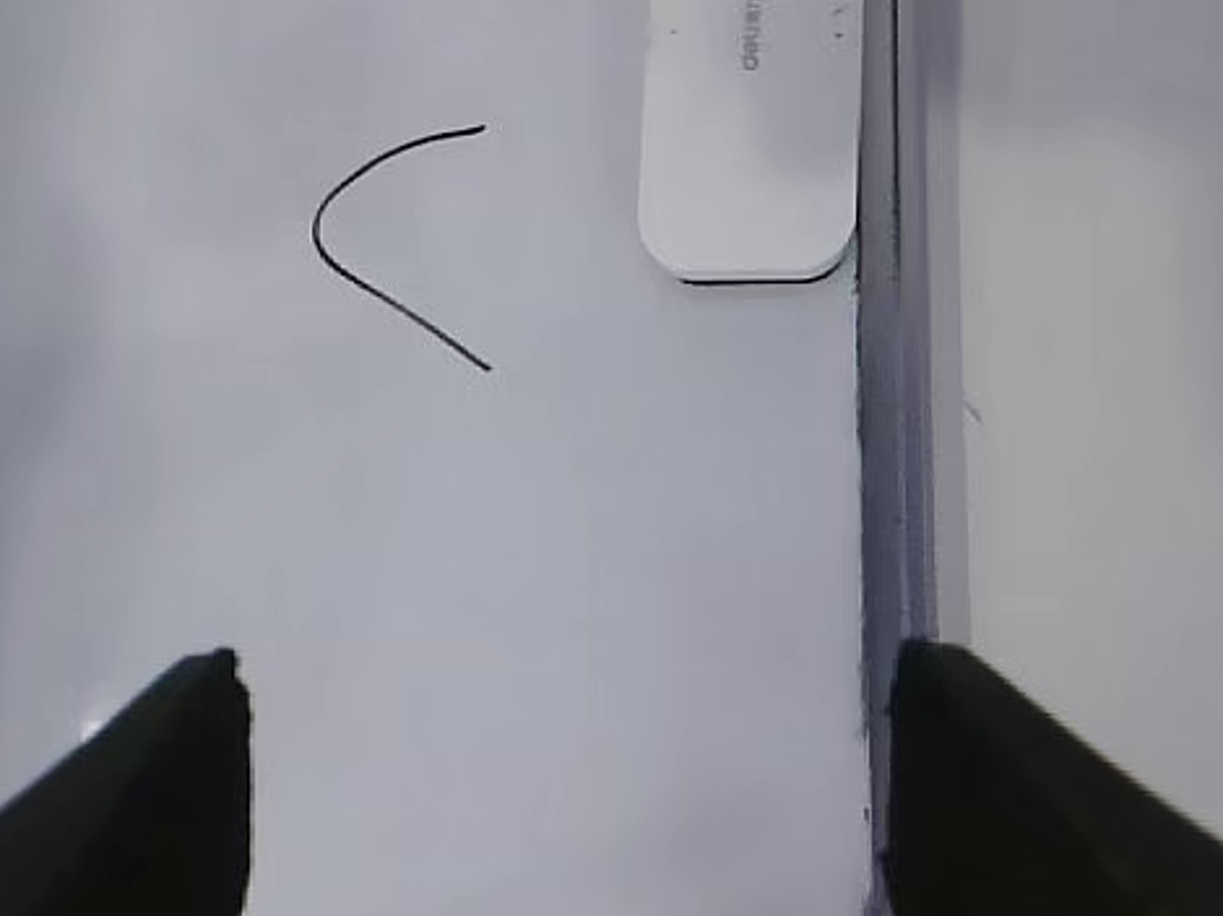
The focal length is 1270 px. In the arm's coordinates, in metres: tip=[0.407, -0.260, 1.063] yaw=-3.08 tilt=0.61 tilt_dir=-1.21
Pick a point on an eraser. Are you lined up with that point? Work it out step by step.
Eraser: pixel (758, 81)
Going straight down, the gripper lands at: (720, 681)
Gap right in the picture ~ 0.016 m
Gap up in the picture ~ 0.171 m
Picture right, in the arm's axes = (cos(yaw), sin(yaw)) = (cos(-3.08), sin(-3.08)) = (-0.998, -0.062)
Picture up, in the arm's axes = (-sin(yaw), cos(yaw)) = (0.062, -0.998)
Move = gap right * picture right + gap up * picture up = 0.016 * (-0.998, -0.062) + 0.171 * (0.062, -0.998) = (-0.005, -0.172) m
Goal = tip + move = (0.407, -0.260) + (-0.005, -0.172) = (0.402, -0.432) m
Length of the move = sqrt((-0.005)**2 + (-0.172)**2) = 0.172 m
Lined up (within 0.02 m)? 0.172 >= 0.02, so no
